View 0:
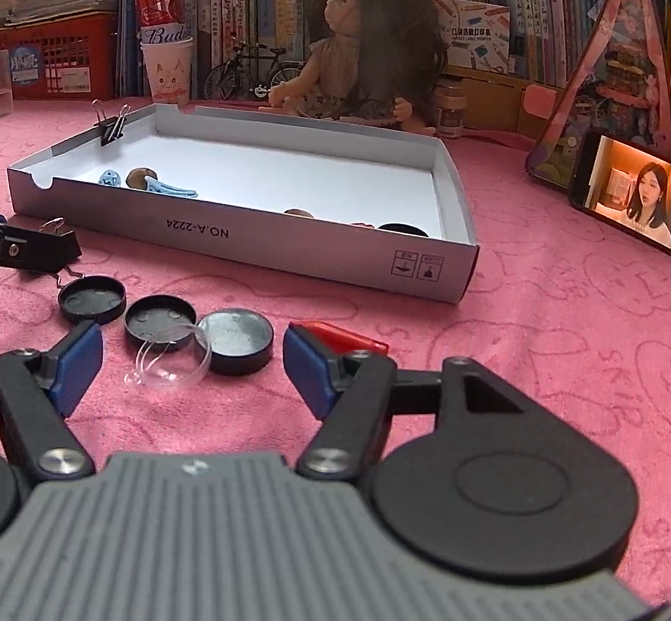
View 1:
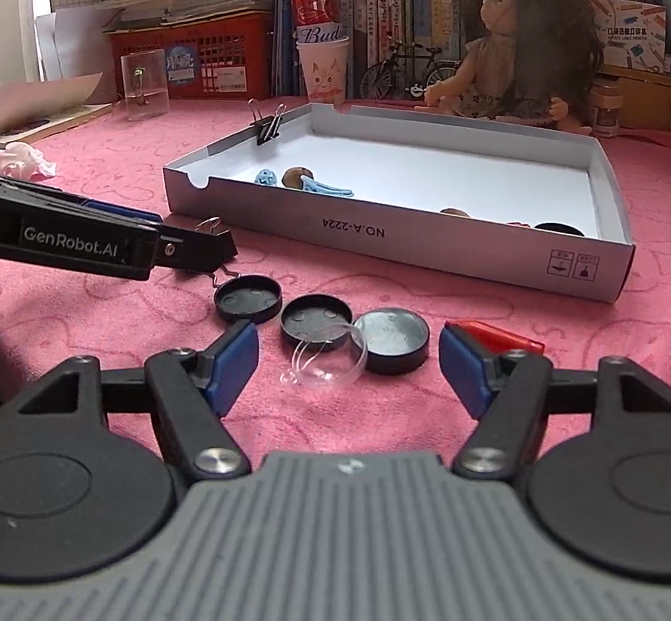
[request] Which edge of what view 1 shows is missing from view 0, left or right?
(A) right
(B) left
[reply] B
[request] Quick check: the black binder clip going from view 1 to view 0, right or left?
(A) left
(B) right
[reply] A
